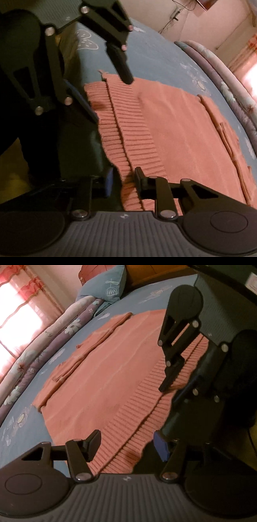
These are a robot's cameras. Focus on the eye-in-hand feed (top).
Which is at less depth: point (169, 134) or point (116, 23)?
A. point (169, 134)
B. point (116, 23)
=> B
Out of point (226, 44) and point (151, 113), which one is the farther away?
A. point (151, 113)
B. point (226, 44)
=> B
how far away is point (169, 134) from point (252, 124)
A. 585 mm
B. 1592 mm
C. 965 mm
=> C
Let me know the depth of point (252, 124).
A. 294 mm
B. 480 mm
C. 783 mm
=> C
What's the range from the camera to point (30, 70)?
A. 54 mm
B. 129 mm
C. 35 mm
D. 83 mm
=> D
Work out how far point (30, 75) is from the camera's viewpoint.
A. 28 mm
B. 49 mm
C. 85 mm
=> C
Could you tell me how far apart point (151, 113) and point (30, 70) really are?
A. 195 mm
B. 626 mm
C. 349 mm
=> A
